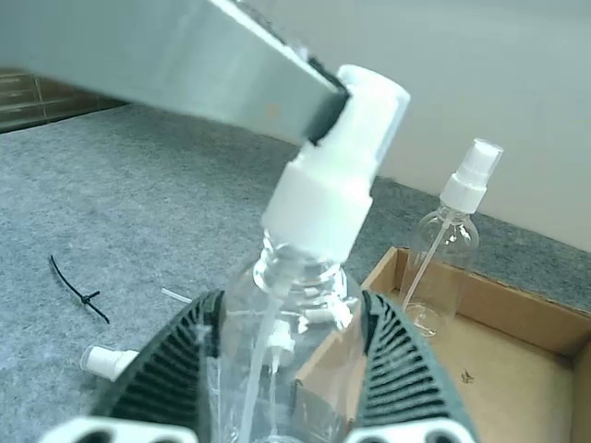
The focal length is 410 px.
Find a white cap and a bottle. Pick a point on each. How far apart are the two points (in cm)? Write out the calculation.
White cap: at (463, 194), depth ≈ 24.9 cm
Bottle: at (444, 242), depth ≈ 27.0 cm
Difference across the image ≈ 3.0 cm
Depth difference = 27.0 - 24.9 = 2.1 cm
Straight-line distance = √(difference across the image² + depth difference²) = √(3.0² + 2.1²) = 3.7 cm
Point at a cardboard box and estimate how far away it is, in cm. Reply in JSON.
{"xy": [513, 351], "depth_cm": 30.3}
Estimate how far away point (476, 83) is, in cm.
42.4
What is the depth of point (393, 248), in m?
0.332
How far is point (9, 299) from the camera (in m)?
0.318
